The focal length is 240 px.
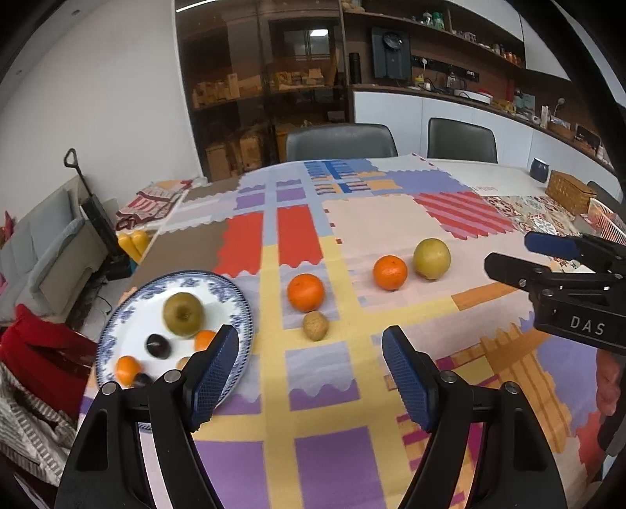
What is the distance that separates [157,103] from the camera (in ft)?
3.442

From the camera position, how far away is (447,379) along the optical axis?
0.068 m

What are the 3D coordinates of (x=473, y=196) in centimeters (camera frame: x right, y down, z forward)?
(38.3, -16.4, 45.4)

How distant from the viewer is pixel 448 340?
21.2cm

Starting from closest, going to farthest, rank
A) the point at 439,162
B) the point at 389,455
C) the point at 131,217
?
the point at 389,455
the point at 439,162
the point at 131,217

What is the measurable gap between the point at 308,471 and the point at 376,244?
0.298 m

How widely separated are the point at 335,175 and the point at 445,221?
301 millimetres

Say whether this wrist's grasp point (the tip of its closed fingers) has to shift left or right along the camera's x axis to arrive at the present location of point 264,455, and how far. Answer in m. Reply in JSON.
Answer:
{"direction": "left", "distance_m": 0.037}

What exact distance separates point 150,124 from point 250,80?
76.6 cm

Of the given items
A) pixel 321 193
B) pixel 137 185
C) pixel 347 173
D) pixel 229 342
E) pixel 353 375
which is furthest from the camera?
pixel 137 185

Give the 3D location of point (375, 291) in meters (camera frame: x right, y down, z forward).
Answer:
(0.076, 0.030, 0.273)

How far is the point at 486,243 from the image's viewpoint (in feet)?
1.058

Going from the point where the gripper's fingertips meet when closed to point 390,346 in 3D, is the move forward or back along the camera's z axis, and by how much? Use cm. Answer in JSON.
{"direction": "back", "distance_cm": 2.9}

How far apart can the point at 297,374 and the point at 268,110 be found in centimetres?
123.4

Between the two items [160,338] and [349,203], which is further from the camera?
[349,203]

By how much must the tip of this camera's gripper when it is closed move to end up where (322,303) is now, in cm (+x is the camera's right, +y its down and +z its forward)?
(1.3, 0.7, 13.7)

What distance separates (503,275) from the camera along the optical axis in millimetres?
115

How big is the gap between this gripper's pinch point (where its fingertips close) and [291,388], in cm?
9.9

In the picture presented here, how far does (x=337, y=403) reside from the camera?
0.180 metres

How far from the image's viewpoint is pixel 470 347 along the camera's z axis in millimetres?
200

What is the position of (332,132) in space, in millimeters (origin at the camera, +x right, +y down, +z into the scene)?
(69, -419, 673)

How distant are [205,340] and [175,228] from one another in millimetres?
337

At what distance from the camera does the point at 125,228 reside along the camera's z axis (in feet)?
3.367

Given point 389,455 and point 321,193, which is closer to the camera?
point 389,455

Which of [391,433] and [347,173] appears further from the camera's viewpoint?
[347,173]

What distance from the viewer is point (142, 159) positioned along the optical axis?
49.73 inches

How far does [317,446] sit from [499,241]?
1.353 feet
